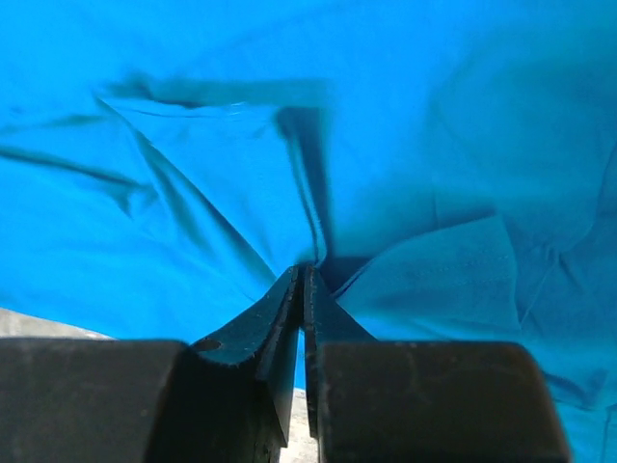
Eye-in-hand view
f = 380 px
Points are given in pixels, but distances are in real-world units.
Q1. need distance pixel <491, 122> to pixel <350, 56>
Round it.
A1. Roughly 0.05 m.

Q2. need distance pixel <159, 296> to pixel <408, 299>
Round it.
A2. Roughly 0.13 m.

Q3. need distance pixel <111, 291> to pixel <185, 204>
Round it.
A3. Roughly 0.08 m.

Q4. please estimate depth for pixel <350, 56>
Round it.
A4. 0.13 m from the camera.

Q5. Are the camera and pixel <111, 291> less than 0.1 m apart?
A5. No

Q6. Is pixel <159, 296> at a shallower depth than pixel <491, 122>?
A6. No

